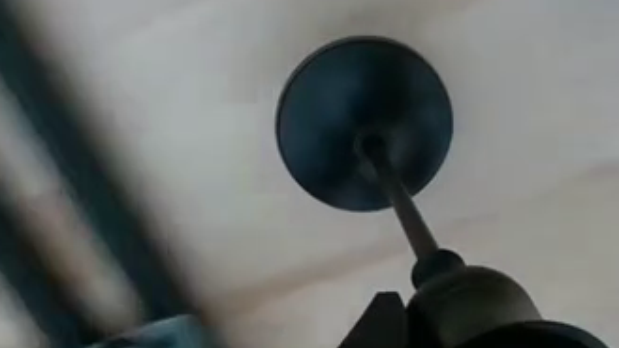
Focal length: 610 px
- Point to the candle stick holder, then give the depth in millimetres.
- (365, 128), 222 millimetres
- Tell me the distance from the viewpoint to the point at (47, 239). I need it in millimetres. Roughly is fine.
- 294 millimetres
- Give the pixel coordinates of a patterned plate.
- Not in the image
